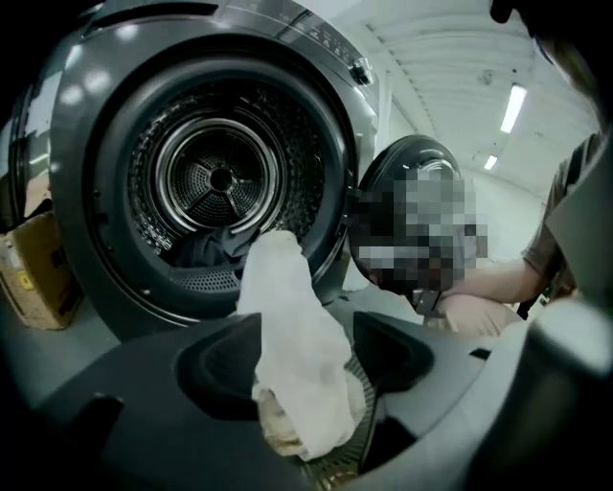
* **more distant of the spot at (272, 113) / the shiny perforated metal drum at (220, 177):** the shiny perforated metal drum at (220, 177)
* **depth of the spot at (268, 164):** 59.5 cm
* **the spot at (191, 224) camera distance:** 50.6 cm
